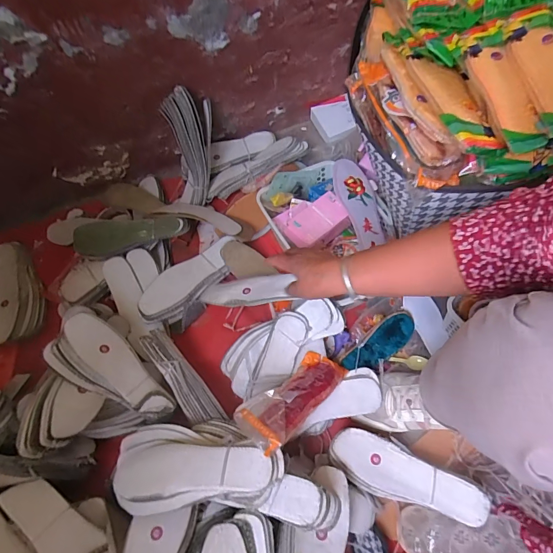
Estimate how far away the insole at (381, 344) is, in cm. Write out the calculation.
Opposite edges: (348, 370), (410, 314)
Real span ≈ 14.7 cm
Span in pixels = sqrt((410 - 348)^2 + (370 - 314)^2) = 84 px
Focal length ≈ 360 px
Distance from the camera = focal length * real span / span in pixels = 360 * 14.7 / 84 = 63.0 cm
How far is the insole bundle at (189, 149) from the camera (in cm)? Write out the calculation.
Opposite edges: (184, 87), (184, 202)
Real span ≈ 24.9 cm
Span in pixels = 202 - 87 = 115 px
Distance from the camera = focal length * real span / span in pixels = 360 * 24.9 / 115 = 77.9 cm
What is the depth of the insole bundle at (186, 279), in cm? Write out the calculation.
Opposite edges: (143, 318), (233, 239)
Real span ≈ 23.5 cm
Span in pixels = sqrt((233 - 143)^2 + (318 - 239)^2) = 120 px
Distance from the camera = focal length * real span / span in pixels = 360 * 23.5 / 120 = 70.5 cm
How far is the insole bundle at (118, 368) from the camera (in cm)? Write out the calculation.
Opposite edges: (60, 329), (173, 411)
Real span ≈ 23.2 cm
Span in pixels = sqrt((173 - 60)^2 + (411 - 329)^2) = 140 px
Distance from the camera = focal length * real span / span in pixels = 360 * 23.2 / 140 = 59.7 cm
